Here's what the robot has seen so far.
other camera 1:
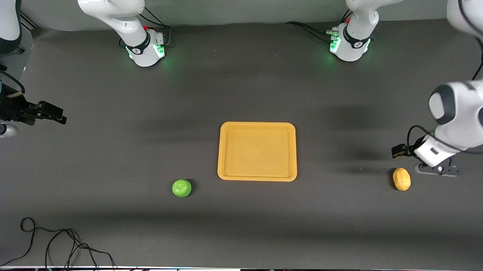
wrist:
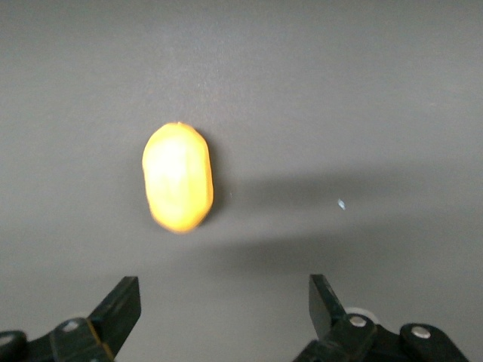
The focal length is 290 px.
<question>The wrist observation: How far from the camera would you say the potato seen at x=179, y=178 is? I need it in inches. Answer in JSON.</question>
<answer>{"answer_in": 9.2}</answer>
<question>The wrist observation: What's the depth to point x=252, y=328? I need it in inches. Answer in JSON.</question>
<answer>{"answer_in": 11.9}</answer>
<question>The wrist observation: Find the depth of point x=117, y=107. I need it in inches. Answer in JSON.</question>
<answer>{"answer_in": 10.8}</answer>
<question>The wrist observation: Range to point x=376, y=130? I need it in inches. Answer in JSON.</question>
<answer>{"answer_in": 10.7}</answer>
